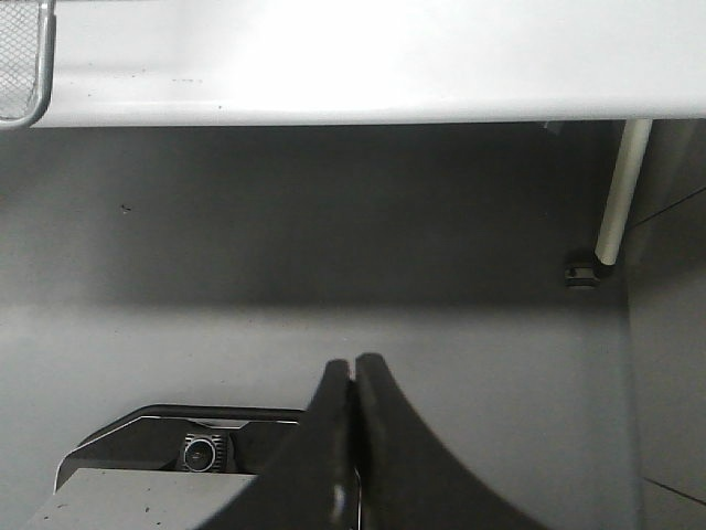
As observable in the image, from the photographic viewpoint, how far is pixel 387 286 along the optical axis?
1.099m

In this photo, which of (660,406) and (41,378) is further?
(41,378)

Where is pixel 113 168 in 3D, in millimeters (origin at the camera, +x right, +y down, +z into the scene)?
(-510, -180, 1178)

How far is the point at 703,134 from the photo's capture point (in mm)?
691

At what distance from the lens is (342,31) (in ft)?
1.226

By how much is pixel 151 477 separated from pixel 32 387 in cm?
42.7

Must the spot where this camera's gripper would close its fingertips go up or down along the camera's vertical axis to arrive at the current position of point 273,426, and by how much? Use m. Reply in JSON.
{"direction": "down", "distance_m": 0.283}

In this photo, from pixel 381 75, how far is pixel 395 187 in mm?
775

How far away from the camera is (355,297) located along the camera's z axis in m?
1.098

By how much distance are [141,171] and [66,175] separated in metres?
0.166

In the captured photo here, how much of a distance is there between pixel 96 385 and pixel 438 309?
69.6 centimetres

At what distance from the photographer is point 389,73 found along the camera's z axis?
14.41 inches

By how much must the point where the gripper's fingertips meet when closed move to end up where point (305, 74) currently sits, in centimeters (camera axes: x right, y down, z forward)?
(-3.3, -15.2, 25.3)

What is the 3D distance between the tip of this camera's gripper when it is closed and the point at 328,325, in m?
0.982

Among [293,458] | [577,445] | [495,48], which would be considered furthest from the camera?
[577,445]

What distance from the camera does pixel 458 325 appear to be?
1.078 metres

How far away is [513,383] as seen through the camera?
3.453 ft

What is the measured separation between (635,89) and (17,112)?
0.413 metres

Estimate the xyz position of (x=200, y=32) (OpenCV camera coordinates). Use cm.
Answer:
(-10.3, -15.2, 37.9)

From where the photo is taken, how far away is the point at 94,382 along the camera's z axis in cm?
108.7

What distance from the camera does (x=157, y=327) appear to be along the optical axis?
3.616 ft

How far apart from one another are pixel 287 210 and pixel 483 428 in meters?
0.582

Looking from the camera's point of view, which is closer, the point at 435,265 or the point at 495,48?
the point at 495,48

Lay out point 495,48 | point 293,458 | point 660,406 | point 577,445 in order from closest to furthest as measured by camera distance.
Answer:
point 293,458, point 495,48, point 660,406, point 577,445

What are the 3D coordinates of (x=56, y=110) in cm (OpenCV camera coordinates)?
(-20.0, -9.6, 37.5)

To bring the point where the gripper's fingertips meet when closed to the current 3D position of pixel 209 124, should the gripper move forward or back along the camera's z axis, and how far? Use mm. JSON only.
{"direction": "forward", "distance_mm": 257}

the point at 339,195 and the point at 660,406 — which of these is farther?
the point at 339,195
